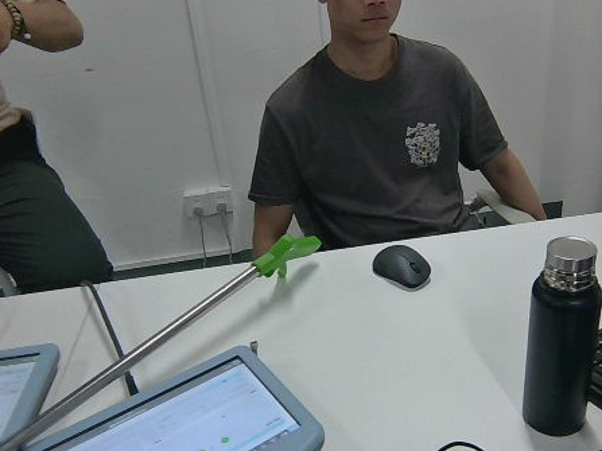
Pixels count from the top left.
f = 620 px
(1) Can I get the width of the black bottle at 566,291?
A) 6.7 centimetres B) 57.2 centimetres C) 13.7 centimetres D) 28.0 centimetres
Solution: A) 6.7 centimetres
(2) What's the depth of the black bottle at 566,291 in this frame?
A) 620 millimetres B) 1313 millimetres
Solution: A) 620 millimetres
